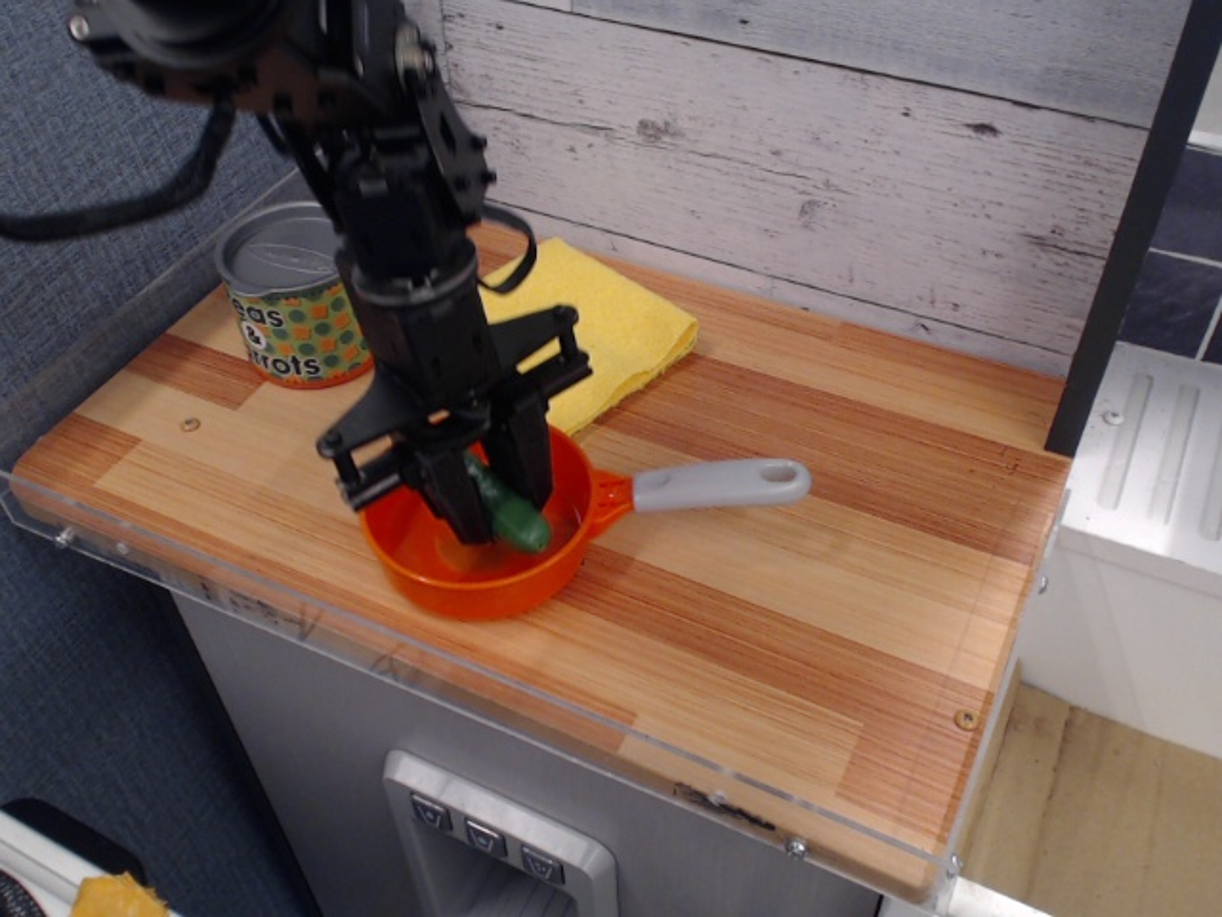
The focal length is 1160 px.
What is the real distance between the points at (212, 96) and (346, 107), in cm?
3.3
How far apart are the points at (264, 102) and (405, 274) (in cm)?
7.5
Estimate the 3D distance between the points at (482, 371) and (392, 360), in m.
0.031
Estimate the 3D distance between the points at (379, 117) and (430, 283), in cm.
5.8
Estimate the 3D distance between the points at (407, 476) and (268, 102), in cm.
14.4
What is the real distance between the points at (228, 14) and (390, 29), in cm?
7.1
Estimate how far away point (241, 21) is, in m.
0.237
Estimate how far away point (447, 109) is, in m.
0.336
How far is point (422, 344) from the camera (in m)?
0.369
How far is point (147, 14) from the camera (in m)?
0.238
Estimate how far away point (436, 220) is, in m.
0.345
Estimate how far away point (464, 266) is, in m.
0.359
